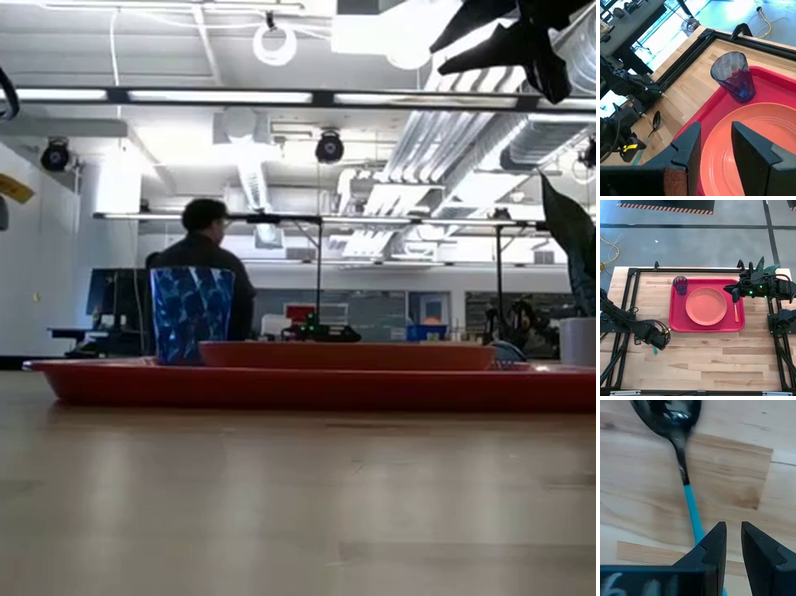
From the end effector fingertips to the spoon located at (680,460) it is 5.8cm.
